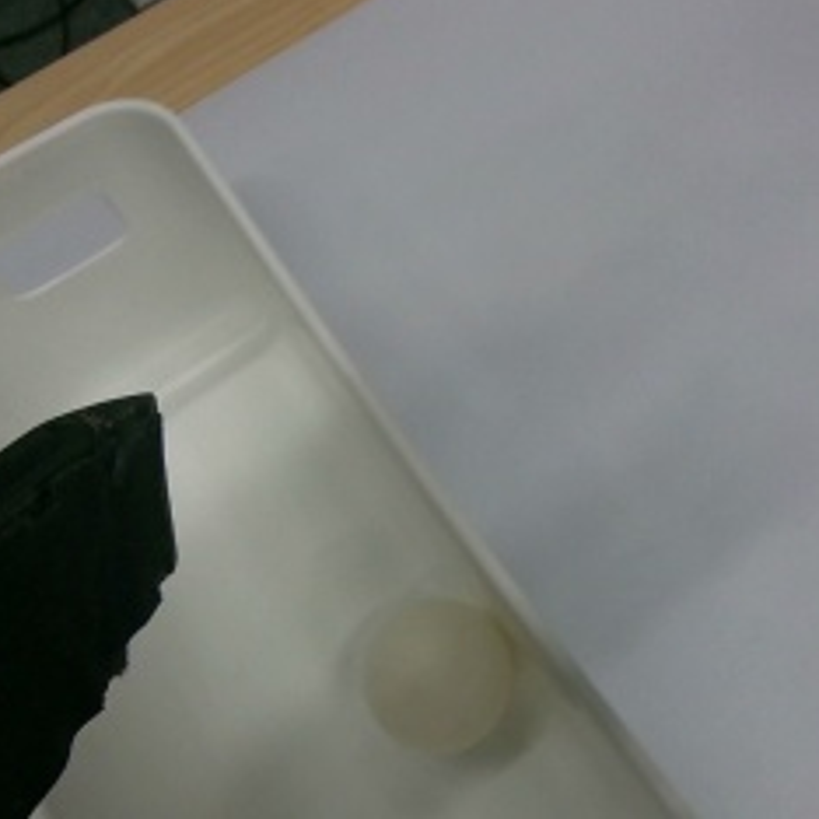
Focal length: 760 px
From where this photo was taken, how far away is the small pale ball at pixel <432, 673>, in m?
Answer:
0.207 m
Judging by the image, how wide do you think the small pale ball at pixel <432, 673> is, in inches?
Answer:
1.7 in
